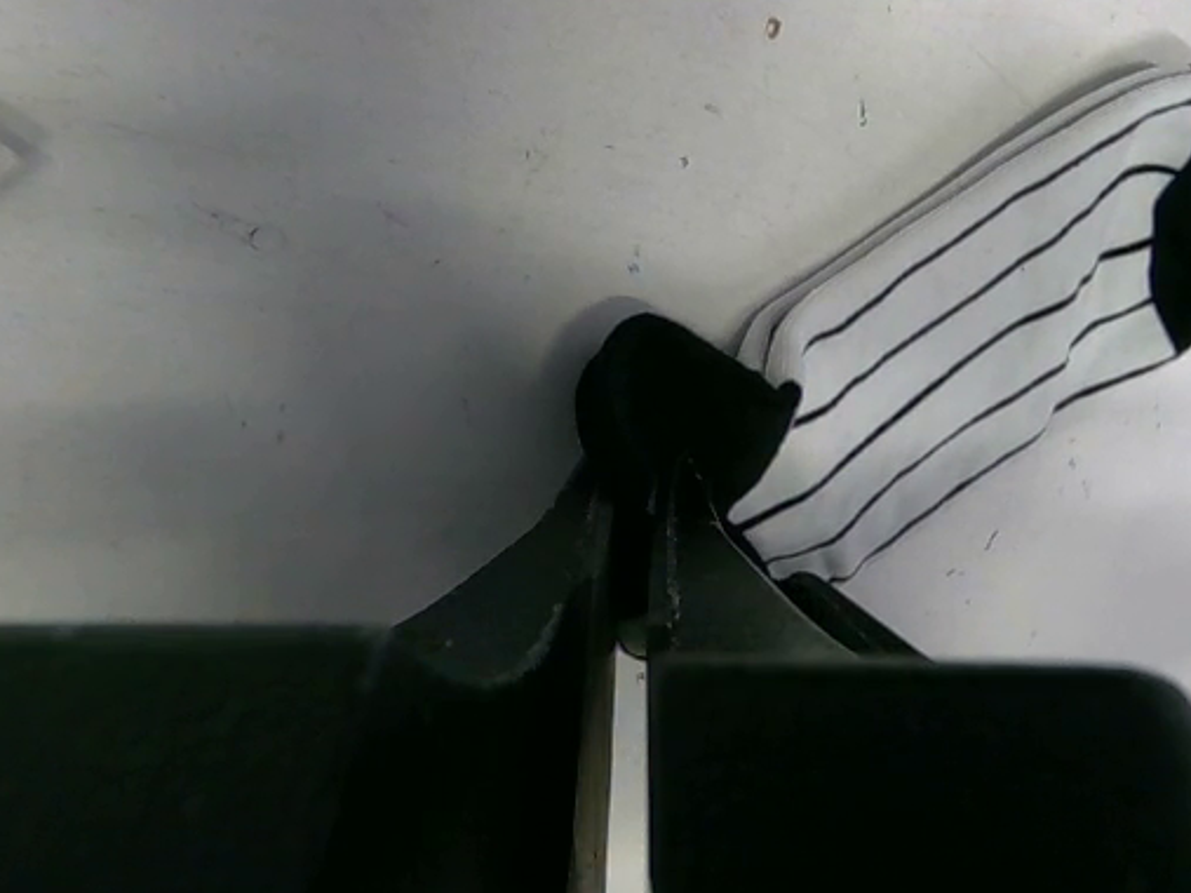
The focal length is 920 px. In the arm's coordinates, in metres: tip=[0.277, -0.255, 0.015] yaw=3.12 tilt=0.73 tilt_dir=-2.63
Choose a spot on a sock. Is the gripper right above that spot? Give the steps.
Sock: at (1079, 259)
Spot straight below the gripper: (622, 454)
Offset right in the picture ≈ 0.110 m
Offset up in the picture ≈ 0.010 m
Picture right, in the arm's axes = (cos(yaw), sin(yaw)) = (cos(3.12), sin(3.12)) = (-1.000, 0.022)
Picture up, in the arm's axes = (-sin(yaw), cos(yaw)) = (-0.022, -1.000)
Move = offset right × picture right + offset up × picture up = 0.110 × (-1.000, 0.022) + 0.010 × (-0.022, -1.000) = (-0.110, -0.008) m
Goal = tip + move = (0.277, -0.255) + (-0.110, -0.008) = (0.167, -0.263) m
Distance to move = √((-0.110)² + (-0.008)²) = 0.110 m
Lined up (within 0.02 m)? 0.110 ≥ 0.02, so no
